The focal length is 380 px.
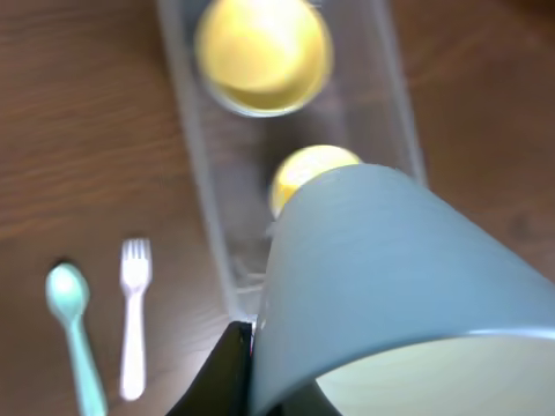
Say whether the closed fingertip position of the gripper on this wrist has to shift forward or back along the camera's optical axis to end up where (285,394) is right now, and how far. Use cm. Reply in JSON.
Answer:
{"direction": "back", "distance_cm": 3.4}

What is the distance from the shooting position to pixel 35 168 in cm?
35.6

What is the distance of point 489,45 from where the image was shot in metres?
0.46

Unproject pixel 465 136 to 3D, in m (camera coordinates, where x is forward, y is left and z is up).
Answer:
(0.449, -0.216, 0.082)

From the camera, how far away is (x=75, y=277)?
354 mm

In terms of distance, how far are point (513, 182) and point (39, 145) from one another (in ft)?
1.73

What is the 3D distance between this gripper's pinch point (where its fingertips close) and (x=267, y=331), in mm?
17

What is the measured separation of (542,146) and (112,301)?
52.1cm

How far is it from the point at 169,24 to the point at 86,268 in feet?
0.88

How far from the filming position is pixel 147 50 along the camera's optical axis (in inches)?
15.00

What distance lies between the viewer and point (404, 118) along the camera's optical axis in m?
0.43

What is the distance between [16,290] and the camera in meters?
0.35

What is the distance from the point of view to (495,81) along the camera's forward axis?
45.9 cm

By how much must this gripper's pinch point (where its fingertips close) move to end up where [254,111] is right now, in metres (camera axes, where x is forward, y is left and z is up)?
(0.247, 0.013, 0.122)

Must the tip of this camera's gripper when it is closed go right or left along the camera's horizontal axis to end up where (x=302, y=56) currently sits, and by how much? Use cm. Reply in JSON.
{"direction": "right", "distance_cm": 3.1}

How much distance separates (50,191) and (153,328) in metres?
0.17

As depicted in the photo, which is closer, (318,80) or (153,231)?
(318,80)

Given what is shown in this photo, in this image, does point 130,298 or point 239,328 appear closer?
point 239,328

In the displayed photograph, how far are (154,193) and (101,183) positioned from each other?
54 mm

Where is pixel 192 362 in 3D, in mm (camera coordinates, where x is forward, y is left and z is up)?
(380, 88, -159)

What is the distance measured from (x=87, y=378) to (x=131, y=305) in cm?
8.2

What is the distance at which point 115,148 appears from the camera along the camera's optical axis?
1.220ft

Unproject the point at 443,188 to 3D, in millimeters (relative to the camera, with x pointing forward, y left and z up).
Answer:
(442, -188, 22)

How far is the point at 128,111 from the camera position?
375mm

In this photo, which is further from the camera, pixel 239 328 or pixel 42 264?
pixel 42 264
